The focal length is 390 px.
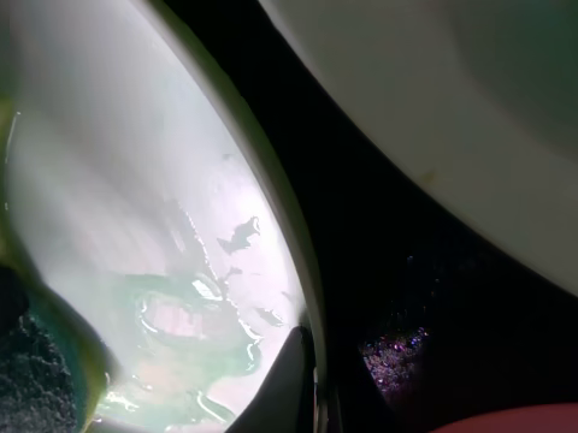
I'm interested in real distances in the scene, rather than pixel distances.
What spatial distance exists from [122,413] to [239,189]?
4.46 inches

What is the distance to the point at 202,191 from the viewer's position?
0.088 metres

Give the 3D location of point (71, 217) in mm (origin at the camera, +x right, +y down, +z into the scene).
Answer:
(-60, 0, 112)

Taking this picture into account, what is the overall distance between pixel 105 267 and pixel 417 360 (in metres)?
0.090

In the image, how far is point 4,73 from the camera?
0.097 meters

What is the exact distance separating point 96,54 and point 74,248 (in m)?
0.061

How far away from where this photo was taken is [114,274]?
11.7 centimetres

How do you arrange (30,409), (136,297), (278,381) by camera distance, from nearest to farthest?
(278,381), (136,297), (30,409)

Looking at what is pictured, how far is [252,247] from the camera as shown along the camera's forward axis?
0.291 feet

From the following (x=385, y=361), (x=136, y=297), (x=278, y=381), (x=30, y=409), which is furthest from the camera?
(x=30, y=409)

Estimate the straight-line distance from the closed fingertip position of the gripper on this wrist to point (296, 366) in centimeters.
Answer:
2.5

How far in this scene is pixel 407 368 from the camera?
9.5cm

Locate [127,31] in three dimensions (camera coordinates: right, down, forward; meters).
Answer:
(-0.031, -0.035, 0.076)

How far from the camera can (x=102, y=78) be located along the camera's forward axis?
8.4cm

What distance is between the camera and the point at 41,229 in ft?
0.390

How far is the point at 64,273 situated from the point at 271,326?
2.78 inches

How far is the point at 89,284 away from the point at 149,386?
1.65 inches

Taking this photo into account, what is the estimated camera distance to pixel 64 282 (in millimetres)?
126

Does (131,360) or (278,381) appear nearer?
(278,381)

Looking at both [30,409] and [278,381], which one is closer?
[278,381]

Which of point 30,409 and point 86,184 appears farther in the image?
point 30,409

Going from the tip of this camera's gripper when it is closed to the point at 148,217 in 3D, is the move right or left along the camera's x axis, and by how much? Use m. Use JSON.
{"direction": "left", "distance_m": 0.041}

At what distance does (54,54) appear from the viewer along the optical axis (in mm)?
87

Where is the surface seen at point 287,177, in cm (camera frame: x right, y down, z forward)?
(0.0, -0.8, 8.0)

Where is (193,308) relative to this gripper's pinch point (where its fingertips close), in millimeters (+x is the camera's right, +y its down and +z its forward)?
(-32, -9, 14)

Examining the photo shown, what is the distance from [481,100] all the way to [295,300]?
5.8cm

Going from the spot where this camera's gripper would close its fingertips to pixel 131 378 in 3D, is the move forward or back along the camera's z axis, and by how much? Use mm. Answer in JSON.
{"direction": "forward", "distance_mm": 44}
